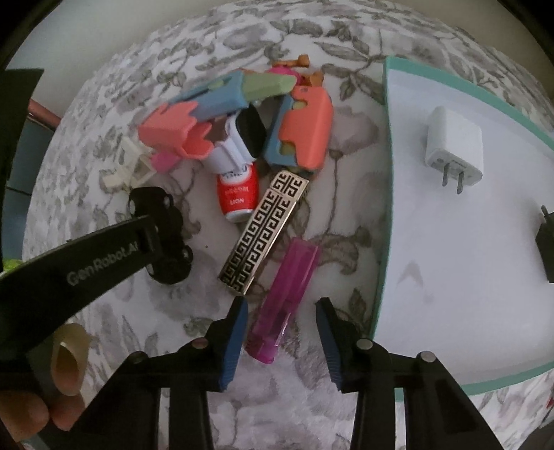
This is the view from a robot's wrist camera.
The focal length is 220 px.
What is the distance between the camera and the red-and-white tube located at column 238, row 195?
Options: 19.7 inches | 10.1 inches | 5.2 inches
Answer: 5.2 inches
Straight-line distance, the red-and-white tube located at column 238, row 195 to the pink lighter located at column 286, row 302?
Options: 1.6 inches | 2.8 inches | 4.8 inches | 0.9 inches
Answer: 2.8 inches
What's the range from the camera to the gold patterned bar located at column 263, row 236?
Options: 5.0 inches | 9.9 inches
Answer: 5.0 inches
